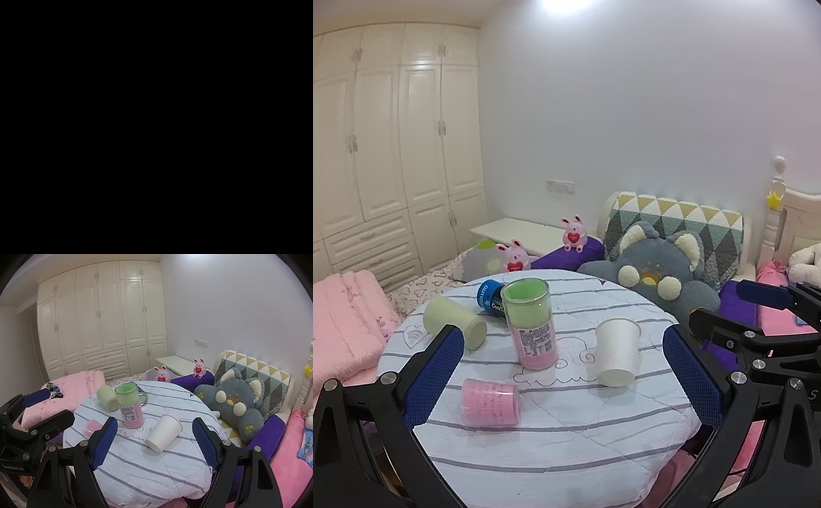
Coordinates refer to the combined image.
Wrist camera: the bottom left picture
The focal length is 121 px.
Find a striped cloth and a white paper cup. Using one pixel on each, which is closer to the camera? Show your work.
Striped cloth: pixel (137, 467), depth ≈ 24.0 cm
White paper cup: pixel (164, 433), depth ≈ 27.3 cm
Depths: 24.0 < 27.3
Closer to the camera: striped cloth
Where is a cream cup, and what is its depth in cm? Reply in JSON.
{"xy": [107, 398], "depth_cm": 42.3}
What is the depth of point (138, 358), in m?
2.13
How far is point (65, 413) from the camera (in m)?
0.09
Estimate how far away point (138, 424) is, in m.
0.36
